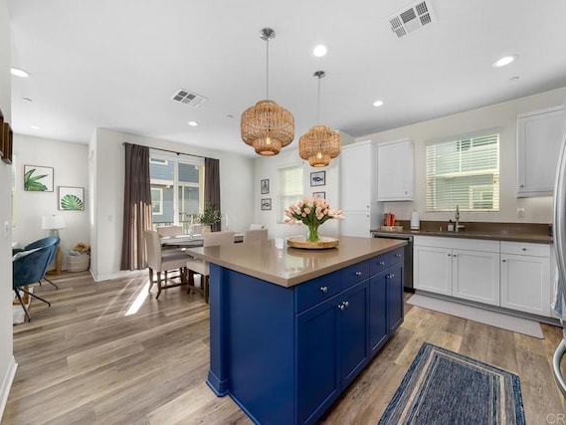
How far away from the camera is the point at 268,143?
2.30 meters

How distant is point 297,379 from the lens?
126 cm

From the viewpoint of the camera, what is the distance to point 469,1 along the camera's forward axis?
1808mm

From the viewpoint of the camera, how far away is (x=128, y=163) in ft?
15.2

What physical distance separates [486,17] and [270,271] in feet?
8.45

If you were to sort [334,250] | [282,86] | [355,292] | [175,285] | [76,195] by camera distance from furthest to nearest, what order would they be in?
1. [76,195]
2. [175,285]
3. [282,86]
4. [334,250]
5. [355,292]

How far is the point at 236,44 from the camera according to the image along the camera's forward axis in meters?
2.20

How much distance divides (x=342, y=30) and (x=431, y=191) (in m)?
3.04

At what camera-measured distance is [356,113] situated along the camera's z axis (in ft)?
12.7

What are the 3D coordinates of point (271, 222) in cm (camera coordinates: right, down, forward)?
(-33, 26, 651)

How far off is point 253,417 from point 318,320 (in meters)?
0.75

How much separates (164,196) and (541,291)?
6242 millimetres

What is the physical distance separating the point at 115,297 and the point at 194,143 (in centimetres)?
342

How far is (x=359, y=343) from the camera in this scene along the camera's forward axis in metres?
1.81

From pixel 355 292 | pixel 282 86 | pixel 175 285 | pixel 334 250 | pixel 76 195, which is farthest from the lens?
pixel 76 195

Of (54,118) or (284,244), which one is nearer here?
(284,244)

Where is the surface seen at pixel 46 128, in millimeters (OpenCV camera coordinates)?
(-4294, -1514, 4310)

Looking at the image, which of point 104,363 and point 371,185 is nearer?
point 104,363

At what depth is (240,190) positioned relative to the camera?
6637 mm

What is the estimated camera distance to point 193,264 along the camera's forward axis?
11.7ft

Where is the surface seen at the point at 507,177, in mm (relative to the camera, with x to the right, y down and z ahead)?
(3093, -481, 3462)

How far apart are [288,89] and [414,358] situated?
3.13 metres
